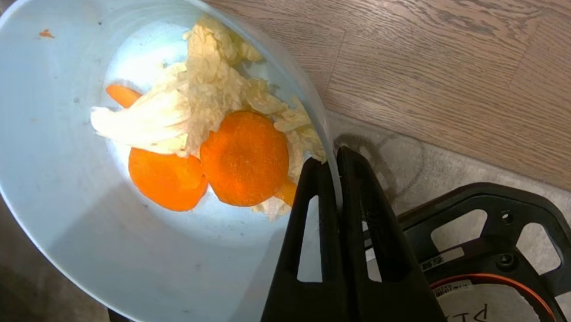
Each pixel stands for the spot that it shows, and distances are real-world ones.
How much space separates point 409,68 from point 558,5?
26.1cm

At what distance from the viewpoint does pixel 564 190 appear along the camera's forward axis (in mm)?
731

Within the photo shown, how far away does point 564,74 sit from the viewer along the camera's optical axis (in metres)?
0.658

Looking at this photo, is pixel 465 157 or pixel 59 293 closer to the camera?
pixel 465 157

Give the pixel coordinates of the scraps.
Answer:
(209, 133)

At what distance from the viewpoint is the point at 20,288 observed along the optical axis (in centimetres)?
99.5

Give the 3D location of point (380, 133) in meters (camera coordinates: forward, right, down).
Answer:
(0.743, 0.190, -0.054)

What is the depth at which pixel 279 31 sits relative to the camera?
702mm

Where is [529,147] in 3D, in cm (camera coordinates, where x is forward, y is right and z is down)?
(71.3, 47.8, -2.6)

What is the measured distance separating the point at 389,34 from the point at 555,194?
47.2 centimetres

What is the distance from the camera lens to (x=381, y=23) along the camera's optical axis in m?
0.673

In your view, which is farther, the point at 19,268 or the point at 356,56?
the point at 19,268

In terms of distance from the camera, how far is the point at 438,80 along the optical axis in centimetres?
69.4

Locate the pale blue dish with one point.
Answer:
[74,212]

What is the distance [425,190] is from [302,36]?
15.50 inches

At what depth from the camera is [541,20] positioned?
2.082 feet

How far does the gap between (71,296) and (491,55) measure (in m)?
1.111

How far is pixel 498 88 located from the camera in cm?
68.3
